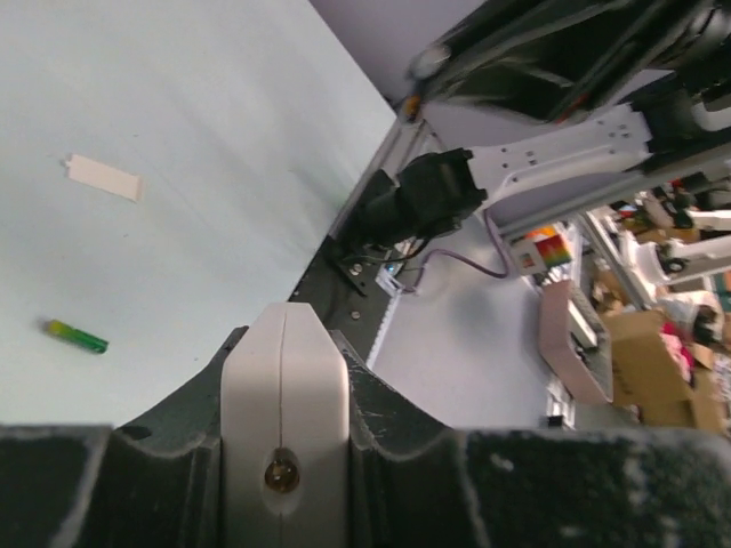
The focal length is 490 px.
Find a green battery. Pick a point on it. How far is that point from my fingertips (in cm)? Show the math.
Where the fingertips would meet: pixel (290, 337), depth ≈ 14.9 cm
Green battery: pixel (69, 333), depth ≈ 35.2 cm
Ahead = object depth - fingertip depth = 35.2 - 14.9 = 20.3 cm
Right of the fingertips ≈ -16.2 cm
Down from the fingertips ≈ 2.4 cm
Straight-line distance = √(ahead² + right² + down²) = √(20.3² + (-16.2)² + 2.4²) = 26.1 cm
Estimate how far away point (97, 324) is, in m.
0.375
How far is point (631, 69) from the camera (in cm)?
23.2
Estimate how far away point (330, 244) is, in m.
0.577
